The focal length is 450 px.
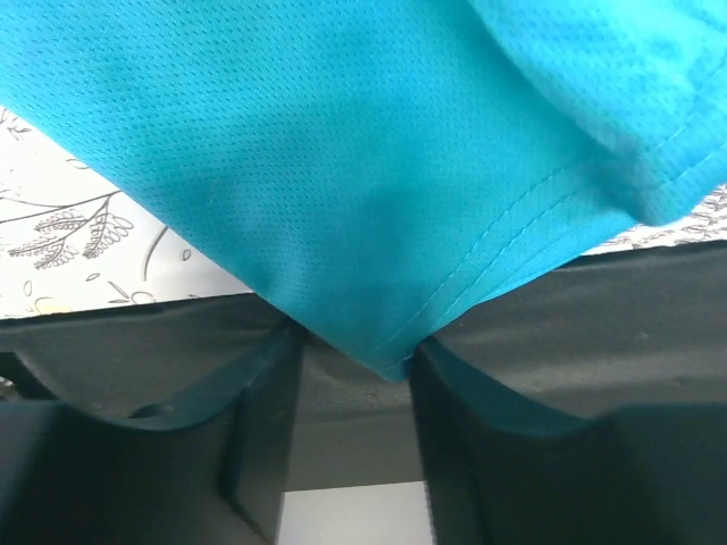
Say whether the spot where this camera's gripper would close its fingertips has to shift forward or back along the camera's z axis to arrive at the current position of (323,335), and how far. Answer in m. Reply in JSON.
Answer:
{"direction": "back", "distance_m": 0.023}

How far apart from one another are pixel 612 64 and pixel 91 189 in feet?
0.379

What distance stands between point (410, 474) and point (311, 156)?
161mm

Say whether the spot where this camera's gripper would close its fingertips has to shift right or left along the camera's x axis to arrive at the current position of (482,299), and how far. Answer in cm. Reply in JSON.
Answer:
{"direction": "right", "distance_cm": 3.6}

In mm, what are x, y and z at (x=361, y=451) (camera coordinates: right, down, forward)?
(3, 74, 189)

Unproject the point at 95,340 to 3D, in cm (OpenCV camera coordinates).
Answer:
(-8.5, 2.1, 14.5)

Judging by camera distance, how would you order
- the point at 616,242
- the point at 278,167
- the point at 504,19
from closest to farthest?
the point at 504,19 < the point at 278,167 < the point at 616,242

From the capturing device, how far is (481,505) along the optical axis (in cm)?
6.1

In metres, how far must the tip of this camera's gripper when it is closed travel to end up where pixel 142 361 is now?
0.072

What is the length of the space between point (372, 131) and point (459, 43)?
2.3 centimetres

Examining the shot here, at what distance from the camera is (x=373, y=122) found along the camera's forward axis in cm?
9.2

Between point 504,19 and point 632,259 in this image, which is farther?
point 632,259

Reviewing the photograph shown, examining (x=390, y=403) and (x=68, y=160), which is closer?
(x=68, y=160)

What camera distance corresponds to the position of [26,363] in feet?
0.500

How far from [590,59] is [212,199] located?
79mm

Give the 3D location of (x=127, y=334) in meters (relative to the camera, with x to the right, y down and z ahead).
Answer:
(-0.073, 0.019, 0.143)

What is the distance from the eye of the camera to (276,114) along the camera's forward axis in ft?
0.295

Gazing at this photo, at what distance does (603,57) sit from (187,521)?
96mm

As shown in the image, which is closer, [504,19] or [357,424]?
[504,19]

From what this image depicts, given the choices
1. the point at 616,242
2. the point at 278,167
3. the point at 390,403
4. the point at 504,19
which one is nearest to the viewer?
the point at 504,19

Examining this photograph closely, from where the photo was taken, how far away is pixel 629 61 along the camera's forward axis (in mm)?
74

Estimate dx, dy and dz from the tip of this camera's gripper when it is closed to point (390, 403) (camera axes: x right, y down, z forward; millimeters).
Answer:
(15, 30, 19)

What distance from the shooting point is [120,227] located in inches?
4.61

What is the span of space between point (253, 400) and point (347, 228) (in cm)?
4.5

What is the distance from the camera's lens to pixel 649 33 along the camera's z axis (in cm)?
7.3

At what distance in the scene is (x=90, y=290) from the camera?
130mm

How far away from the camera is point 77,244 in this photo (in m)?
0.120
